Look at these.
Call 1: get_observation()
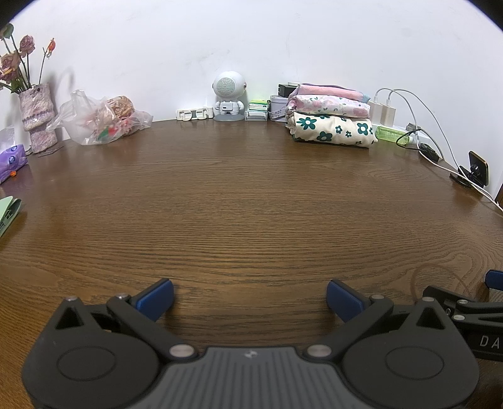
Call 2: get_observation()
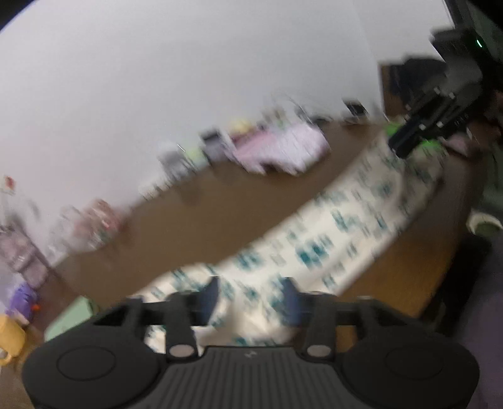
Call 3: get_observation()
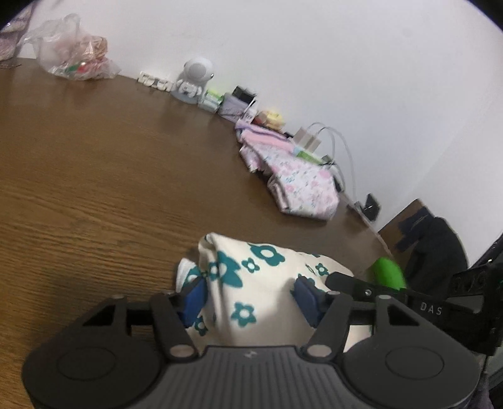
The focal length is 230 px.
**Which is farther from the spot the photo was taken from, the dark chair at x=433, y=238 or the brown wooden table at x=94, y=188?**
Looks like the dark chair.

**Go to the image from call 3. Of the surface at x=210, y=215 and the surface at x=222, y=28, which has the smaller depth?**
I'd say the surface at x=210, y=215.

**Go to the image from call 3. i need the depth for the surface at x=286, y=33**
Around 0.516 m.

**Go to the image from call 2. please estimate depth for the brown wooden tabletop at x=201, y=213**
Roughly 0.481 m from the viewpoint.

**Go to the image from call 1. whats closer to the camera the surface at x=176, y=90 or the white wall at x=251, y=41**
The white wall at x=251, y=41 is nearer the lens.

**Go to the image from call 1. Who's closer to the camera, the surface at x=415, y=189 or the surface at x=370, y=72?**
Closer: the surface at x=415, y=189

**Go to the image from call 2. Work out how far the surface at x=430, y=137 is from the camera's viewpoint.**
Roughly 0.198 m from the viewpoint.

